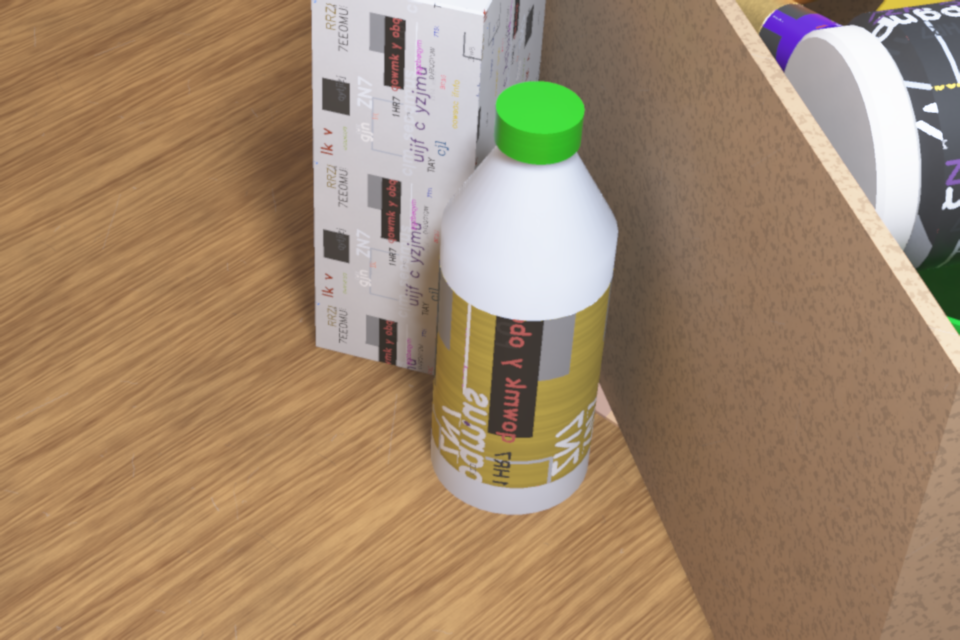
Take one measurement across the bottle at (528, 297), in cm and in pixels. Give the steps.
True size ≈ 6.1 cm
Edges: (438, 292), (608, 302)
Size in pixels = √((608 - 438)² + (302 - 292)²) = 170 px
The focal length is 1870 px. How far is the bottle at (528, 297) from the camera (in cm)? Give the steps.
Depth = focal length · true size / size in pixels = 1870 · 6.1 / 170 = 67.1 cm
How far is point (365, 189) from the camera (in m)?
0.722
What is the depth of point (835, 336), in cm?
54.0
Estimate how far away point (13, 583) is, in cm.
68.7
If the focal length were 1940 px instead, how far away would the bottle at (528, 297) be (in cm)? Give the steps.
Depth = focal length · true size / size in pixels = 1940 · 6.1 / 170 = 69.6 cm
